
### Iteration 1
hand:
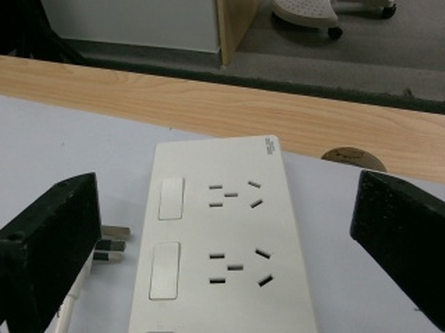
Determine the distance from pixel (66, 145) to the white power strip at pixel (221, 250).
About 0.179 m.
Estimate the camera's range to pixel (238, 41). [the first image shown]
I'd estimate 1.555 m.
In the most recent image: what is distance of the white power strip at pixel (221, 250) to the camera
Roughly 0.158 m from the viewpoint.

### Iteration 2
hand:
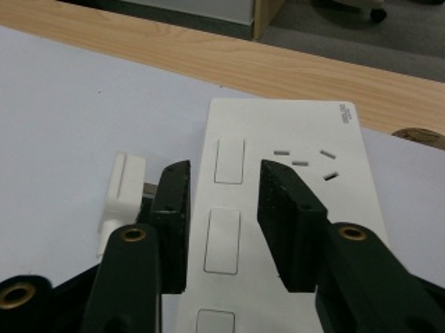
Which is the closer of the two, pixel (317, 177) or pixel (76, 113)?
Pixel (317, 177), by the look of it.
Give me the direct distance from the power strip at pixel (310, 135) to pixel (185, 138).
roughly 0.080 m
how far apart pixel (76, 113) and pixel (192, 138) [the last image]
Roughly 0.094 m.

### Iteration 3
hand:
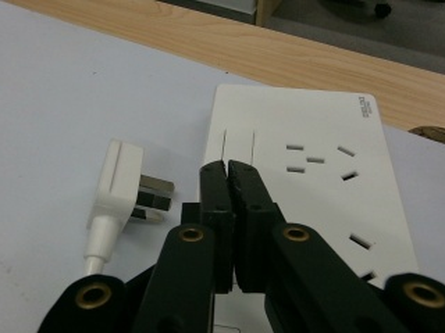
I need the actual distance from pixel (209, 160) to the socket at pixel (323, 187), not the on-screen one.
Estimated: 0.051 m.

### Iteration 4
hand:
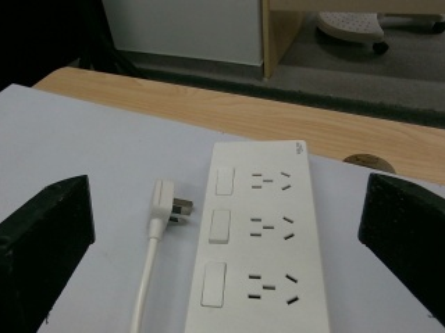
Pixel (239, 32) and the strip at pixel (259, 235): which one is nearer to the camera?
Should be the strip at pixel (259, 235).
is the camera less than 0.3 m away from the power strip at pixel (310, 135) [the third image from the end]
Yes.
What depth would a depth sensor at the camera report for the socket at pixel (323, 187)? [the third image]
It's 0.133 m away.
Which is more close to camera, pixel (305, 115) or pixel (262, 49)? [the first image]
Pixel (305, 115) sits closer.
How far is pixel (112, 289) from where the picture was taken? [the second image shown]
Somewhere near 0.053 m.
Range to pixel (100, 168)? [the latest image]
Estimated at 0.322 m.
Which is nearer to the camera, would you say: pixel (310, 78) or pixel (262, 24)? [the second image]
Pixel (310, 78) is nearer the lens.
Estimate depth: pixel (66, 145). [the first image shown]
The camera is 0.255 m from pixel (66, 145).
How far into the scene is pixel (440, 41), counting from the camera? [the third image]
1.334 m from the camera.
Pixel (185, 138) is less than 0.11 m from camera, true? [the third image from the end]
No.
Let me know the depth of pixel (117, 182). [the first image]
The depth is 0.224 m.
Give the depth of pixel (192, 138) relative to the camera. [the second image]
About 0.202 m from the camera.
